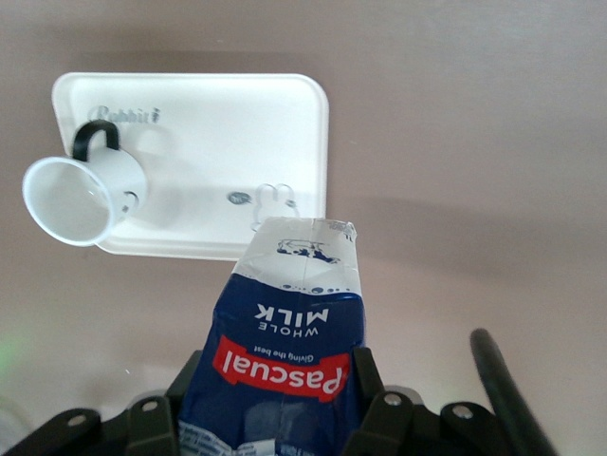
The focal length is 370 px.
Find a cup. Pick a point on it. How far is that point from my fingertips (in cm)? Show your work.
Where the fingertips would meet: pixel (281, 363), depth ~ 16.4 cm
Cup: pixel (77, 197), depth ~ 43.0 cm
Ahead = object depth - fingertip depth = 43.0 - 16.4 = 26.6 cm
Right of the fingertips ~ -25.9 cm
Down from the fingertips ~ -9.8 cm
Distance = sqrt(ahead**2 + right**2 + down**2) = sqrt(26.6**2 + (-25.9)**2 + (-9.8)**2) = 38.4 cm
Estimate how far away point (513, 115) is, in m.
0.38
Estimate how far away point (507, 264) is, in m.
0.45
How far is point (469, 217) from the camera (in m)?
0.43
